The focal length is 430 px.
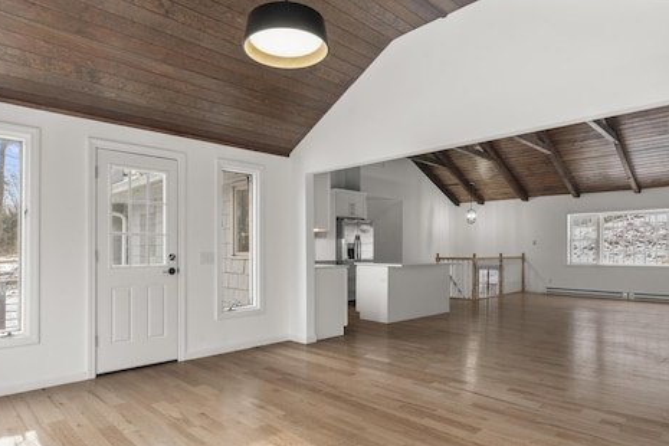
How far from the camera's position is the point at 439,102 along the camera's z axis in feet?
13.8

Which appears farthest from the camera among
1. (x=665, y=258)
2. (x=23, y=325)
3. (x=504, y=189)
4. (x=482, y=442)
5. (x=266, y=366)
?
(x=504, y=189)

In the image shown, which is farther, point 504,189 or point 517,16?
point 504,189

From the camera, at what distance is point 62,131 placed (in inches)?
153

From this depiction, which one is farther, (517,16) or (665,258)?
(665,258)

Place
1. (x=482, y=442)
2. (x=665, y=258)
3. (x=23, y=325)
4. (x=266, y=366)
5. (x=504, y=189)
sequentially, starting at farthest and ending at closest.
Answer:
(x=504, y=189) > (x=665, y=258) > (x=266, y=366) > (x=23, y=325) > (x=482, y=442)

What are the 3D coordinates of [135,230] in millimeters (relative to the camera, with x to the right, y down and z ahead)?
(-2036, 87, 4349)

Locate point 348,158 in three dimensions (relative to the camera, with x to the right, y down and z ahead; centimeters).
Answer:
(16, -73, 499)

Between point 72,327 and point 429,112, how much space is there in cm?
392

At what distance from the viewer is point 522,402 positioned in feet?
11.0

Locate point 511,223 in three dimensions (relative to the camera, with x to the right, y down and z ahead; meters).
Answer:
(4.98, 0.05, 12.26)

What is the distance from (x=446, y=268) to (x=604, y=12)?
549cm

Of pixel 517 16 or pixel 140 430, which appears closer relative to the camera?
pixel 140 430

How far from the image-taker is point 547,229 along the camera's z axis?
38.2ft

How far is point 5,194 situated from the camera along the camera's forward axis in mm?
3611

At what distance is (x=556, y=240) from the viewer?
11.5 metres

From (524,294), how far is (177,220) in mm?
9758

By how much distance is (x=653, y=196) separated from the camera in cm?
1018

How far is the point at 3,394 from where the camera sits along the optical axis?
3.41 metres

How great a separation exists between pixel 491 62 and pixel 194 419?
3.76m

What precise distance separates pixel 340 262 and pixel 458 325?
9.24 ft

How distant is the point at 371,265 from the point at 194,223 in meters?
3.36

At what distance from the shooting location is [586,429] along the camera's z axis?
286 centimetres
